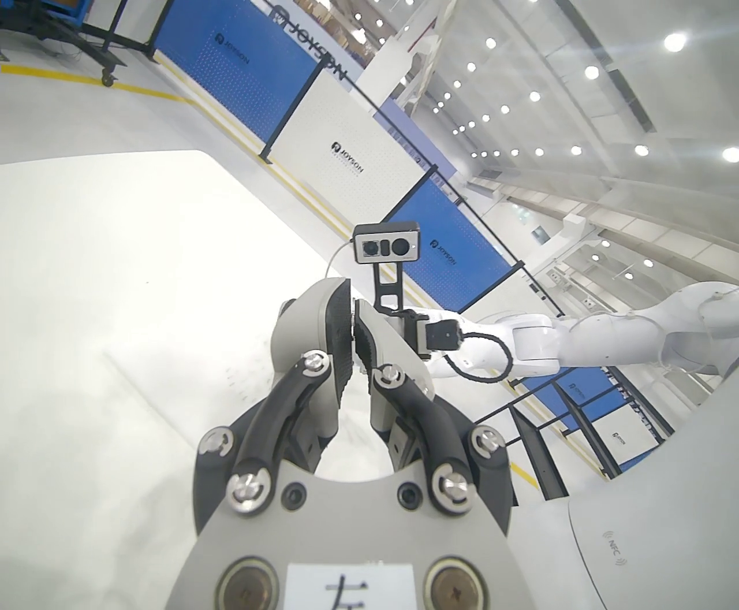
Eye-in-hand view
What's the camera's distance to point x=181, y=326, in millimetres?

311 millimetres

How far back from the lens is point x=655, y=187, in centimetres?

370.5 centimetres

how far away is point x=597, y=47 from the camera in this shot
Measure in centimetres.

297.1 centimetres

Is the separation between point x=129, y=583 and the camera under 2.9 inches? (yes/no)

No

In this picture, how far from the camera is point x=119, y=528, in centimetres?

17.7 centimetres

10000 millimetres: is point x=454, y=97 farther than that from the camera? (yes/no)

No

